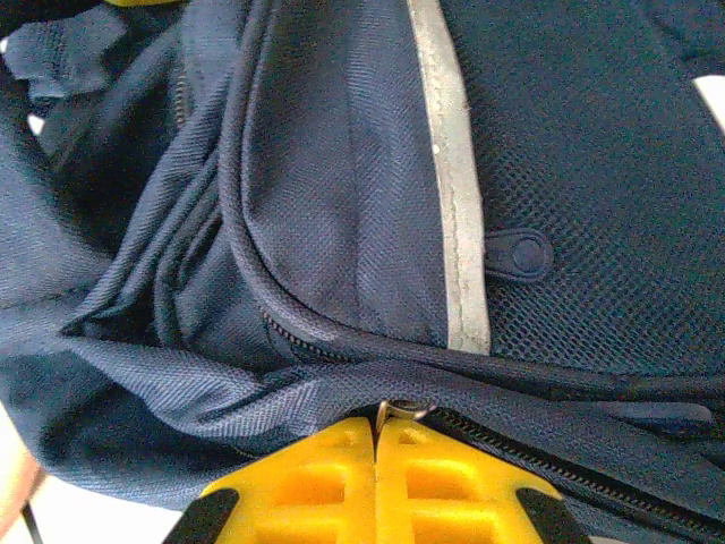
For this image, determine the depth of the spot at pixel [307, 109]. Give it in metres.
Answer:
Around 0.108 m.
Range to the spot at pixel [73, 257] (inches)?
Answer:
Roughly 4.5 in from the viewpoint.
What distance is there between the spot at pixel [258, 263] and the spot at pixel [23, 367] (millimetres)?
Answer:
That's roughly 77 mm.
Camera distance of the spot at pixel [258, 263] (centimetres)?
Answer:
Roughly 9.3 cm.
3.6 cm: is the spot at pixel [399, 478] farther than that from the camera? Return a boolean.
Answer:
True
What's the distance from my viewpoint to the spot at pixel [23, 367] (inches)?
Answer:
4.6 in, roughly.
